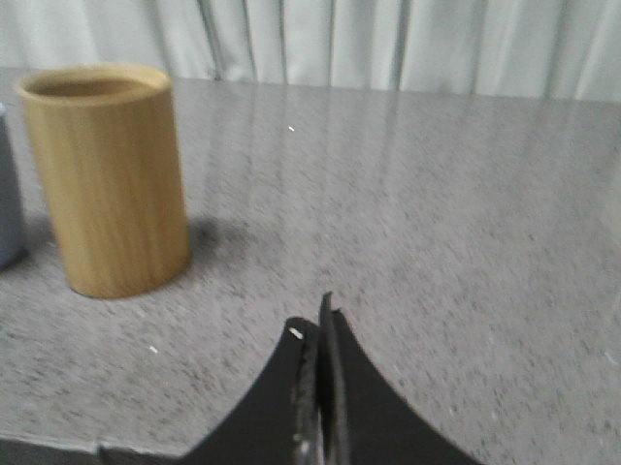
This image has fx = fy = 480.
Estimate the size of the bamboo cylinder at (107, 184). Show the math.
Physical span: about 14.5 cm
Edges: (91, 67), (124, 295)
Span in the image = sqrt((124 - 91)^2 + (295 - 67)^2) = 230 px
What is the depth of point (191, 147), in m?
0.524
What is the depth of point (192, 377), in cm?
25.0
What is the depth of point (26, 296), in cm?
30.3
